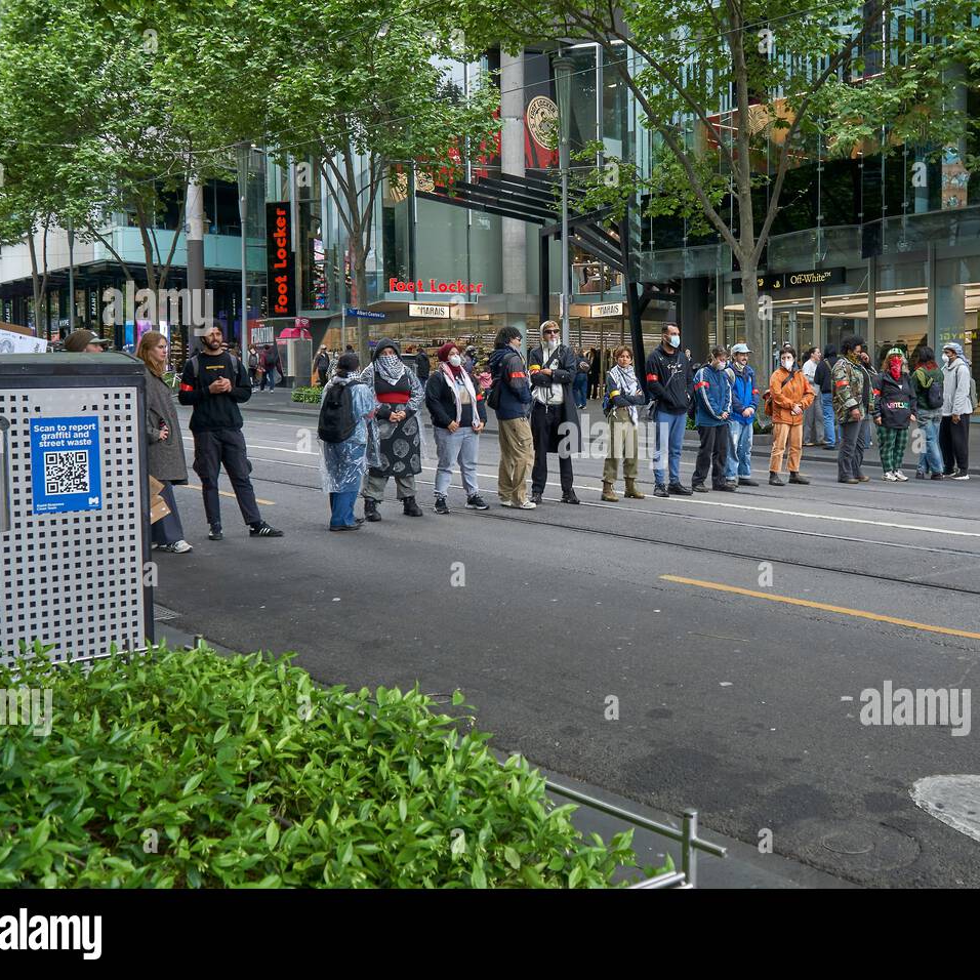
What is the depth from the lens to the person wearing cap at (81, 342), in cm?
1047.7
